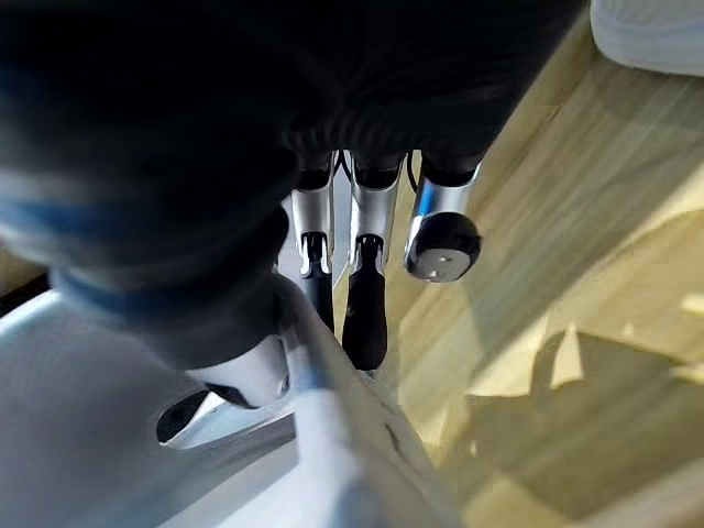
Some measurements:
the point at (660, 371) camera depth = 0.100 m
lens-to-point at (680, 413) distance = 0.092 m
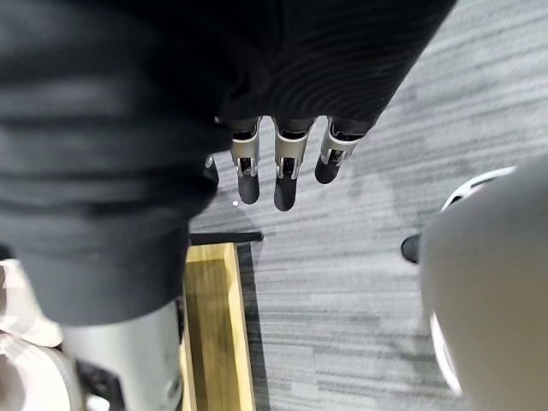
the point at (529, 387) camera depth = 0.118 m
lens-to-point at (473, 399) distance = 0.151 m
